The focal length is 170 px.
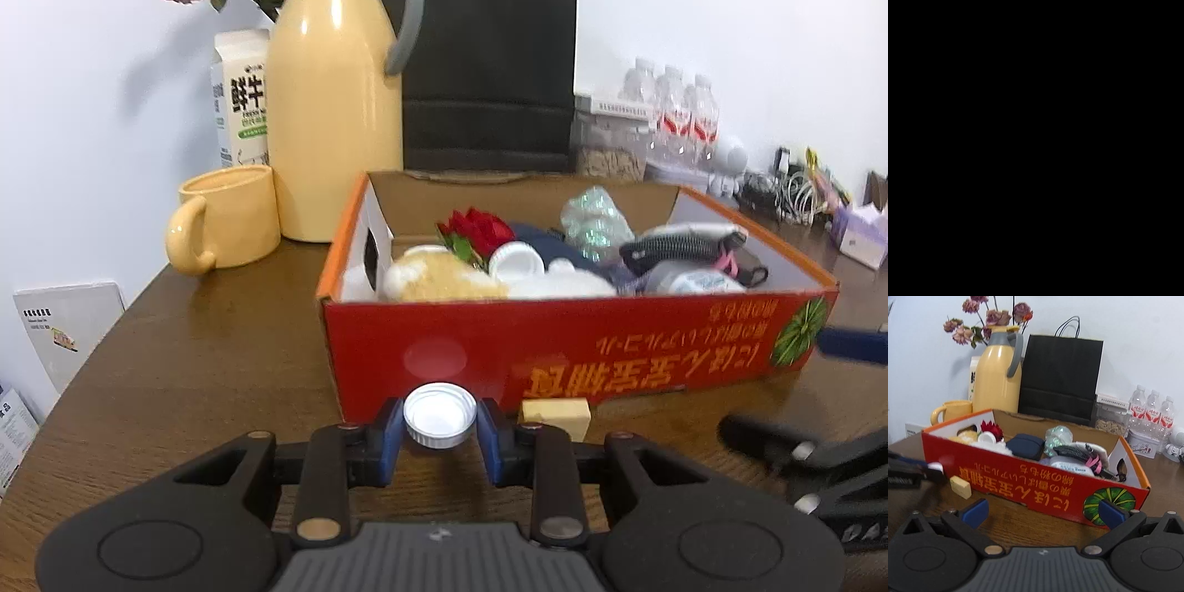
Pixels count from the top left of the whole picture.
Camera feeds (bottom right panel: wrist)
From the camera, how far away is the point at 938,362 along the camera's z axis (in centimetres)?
76.0

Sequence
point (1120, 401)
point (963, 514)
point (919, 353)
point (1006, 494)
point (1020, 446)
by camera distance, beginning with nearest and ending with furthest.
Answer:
point (963, 514)
point (1006, 494)
point (1020, 446)
point (1120, 401)
point (919, 353)

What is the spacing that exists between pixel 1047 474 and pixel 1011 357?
1.217ft

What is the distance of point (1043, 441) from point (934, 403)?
0.822 m

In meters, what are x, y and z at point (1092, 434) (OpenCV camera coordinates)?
(0.126, -0.023, 0.368)

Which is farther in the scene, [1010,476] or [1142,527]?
[1010,476]

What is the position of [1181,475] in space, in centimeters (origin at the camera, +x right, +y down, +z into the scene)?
(43.7, 8.3, 36.2)

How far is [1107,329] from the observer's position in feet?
1.613

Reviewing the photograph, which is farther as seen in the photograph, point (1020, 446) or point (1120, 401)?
point (1120, 401)

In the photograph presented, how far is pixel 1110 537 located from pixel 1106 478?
0.597ft

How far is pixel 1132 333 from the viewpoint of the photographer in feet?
1.517

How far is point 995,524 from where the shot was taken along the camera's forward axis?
17.3 cm

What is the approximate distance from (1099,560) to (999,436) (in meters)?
0.264

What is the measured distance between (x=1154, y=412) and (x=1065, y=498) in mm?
524

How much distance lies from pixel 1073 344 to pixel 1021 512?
1.643 ft

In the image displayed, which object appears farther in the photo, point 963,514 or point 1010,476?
point 1010,476

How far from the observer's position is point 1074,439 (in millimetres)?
383

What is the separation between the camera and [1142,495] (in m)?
0.148

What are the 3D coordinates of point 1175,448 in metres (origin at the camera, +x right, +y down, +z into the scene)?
(0.528, 0.002, 0.485)

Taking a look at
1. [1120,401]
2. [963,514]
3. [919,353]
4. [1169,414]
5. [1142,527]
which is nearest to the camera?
[1142,527]

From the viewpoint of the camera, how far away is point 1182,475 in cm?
36.5

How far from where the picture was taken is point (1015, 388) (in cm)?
45.7

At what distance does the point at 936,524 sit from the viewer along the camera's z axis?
7.2cm
